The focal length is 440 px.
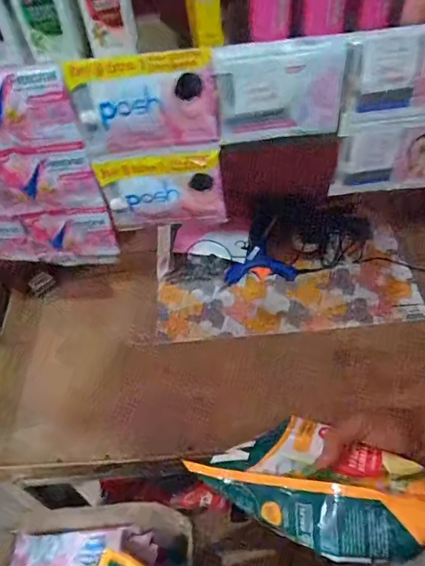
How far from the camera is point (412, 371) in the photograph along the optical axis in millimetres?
708

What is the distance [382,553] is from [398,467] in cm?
7.4

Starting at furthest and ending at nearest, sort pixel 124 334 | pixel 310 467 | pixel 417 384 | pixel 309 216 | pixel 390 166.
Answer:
1. pixel 309 216
2. pixel 124 334
3. pixel 417 384
4. pixel 390 166
5. pixel 310 467

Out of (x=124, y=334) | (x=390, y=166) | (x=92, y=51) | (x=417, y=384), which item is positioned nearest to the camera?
(x=390, y=166)

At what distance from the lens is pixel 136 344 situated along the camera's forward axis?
0.790 meters

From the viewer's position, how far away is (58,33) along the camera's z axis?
50.9 cm

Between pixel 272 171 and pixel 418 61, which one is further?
pixel 272 171

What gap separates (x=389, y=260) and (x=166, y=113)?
586 mm

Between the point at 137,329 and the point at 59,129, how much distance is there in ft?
1.438

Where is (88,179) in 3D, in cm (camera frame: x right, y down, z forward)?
(-13.2, -11.1, 46.9)

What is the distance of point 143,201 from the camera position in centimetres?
49.3

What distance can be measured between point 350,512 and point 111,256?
0.387 m

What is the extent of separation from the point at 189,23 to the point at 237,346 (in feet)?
1.630

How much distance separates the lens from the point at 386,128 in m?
0.429

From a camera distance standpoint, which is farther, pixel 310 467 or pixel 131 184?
pixel 131 184

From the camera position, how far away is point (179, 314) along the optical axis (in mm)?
815

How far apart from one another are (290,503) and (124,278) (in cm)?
56.4

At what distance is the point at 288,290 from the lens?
816mm

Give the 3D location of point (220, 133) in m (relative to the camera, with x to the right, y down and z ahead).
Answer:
(0.008, -0.147, 0.434)

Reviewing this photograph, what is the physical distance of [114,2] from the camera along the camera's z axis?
1.583 ft

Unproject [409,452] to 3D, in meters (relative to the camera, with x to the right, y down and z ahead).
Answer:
(0.192, 0.165, 0.430)

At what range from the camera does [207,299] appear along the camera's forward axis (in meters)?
0.847

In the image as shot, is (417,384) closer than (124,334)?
Yes
